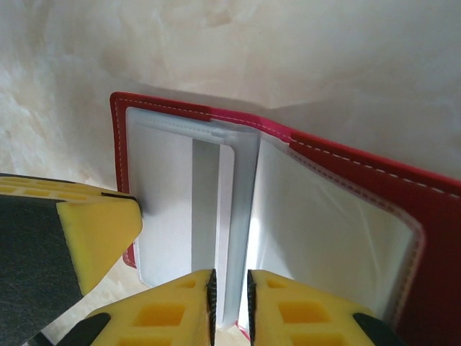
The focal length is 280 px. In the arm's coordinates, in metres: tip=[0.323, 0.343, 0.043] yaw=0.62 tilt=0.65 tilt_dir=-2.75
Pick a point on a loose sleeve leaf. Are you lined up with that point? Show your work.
Loose sleeve leaf: at (243, 237)
Where the gripper would land if lowered vertically: (271, 247)
Gap right in the picture ~ -0.010 m
Gap up in the picture ~ 0.003 m
Picture right, in the arm's axes = (cos(yaw), sin(yaw)) = (cos(0.62), sin(0.62)) = (0.814, 0.581)
Picture up, in the arm's axes = (-sin(yaw), cos(yaw)) = (-0.581, 0.814)
Move = gap right * picture right + gap up * picture up = -0.010 * (0.814, 0.581) + 0.003 * (-0.581, 0.814) = (-0.010, -0.003) m
Target = tip + move = (0.323, 0.343) + (-0.010, -0.003) = (0.313, 0.340) m
Length of the move = sqrt((-0.010)**2 + (-0.003)**2) = 0.010 m
Lined up (within 0.02 m)? 0.010 < 0.02, so yes
